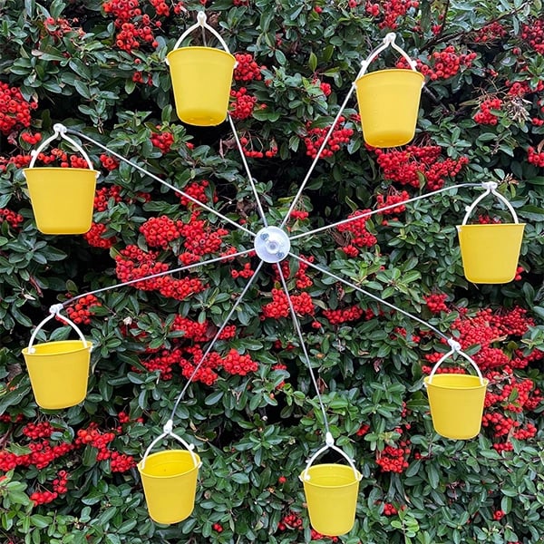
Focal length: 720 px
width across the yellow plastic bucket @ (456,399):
0.059 metres.
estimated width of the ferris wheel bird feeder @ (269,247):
0.507 metres.
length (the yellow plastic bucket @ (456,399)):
0.105 metres.
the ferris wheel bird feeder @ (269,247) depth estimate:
0.757 metres.
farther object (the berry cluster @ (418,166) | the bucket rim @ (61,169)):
The berry cluster.
